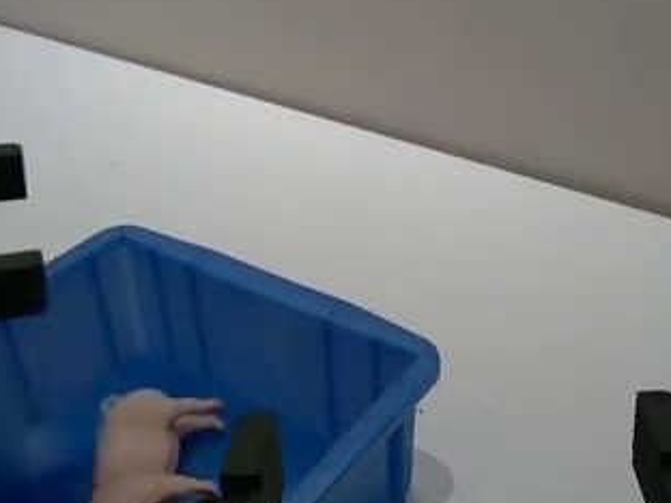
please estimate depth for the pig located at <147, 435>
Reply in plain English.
It's 35.6 cm away.
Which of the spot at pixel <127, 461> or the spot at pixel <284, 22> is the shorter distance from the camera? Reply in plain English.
That's the spot at pixel <127, 461>.
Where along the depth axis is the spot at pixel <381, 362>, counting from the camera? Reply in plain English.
The camera is 34.2 cm from the spot at pixel <381, 362>.
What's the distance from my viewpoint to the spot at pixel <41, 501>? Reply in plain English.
Close to 36.3 cm.
